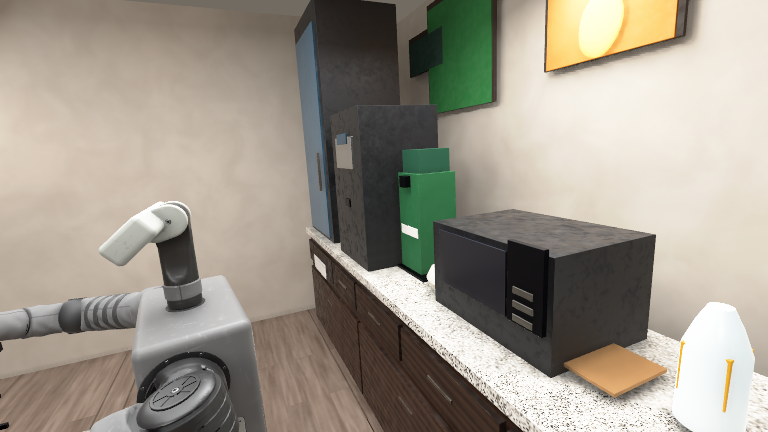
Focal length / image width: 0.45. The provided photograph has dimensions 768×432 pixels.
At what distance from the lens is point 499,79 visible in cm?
237.1

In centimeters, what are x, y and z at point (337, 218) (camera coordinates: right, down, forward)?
(-34.3, 1.8, 263.0)

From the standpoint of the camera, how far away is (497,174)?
2502mm

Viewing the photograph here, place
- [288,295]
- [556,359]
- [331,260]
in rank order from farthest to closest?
[288,295] > [331,260] > [556,359]

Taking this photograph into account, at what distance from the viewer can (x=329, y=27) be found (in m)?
2.407

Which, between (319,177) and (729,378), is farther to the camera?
(319,177)

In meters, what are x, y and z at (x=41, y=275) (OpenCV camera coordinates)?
(-2.648, 0.460, 2.757)

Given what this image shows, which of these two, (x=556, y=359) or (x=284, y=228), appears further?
(x=284, y=228)

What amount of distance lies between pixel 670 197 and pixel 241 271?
126.26 inches

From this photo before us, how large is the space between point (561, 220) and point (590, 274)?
16.03 inches

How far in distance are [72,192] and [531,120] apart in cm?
338.3

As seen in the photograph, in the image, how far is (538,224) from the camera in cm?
134.4

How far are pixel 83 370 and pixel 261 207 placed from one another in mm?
1857

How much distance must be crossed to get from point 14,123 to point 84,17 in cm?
92.0

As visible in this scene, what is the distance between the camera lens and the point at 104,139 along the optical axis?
109.84 inches

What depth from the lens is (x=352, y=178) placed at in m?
2.043

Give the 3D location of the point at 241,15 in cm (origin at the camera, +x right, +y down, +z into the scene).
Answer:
(-121.6, -171.1, 304.2)

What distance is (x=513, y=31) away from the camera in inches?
87.08

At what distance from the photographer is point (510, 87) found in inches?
90.22

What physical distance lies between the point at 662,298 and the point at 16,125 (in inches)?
163.75

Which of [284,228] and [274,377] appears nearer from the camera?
[274,377]

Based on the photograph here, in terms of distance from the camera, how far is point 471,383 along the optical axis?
1091mm

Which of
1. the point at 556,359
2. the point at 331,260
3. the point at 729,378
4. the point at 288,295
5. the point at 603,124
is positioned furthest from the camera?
the point at 288,295
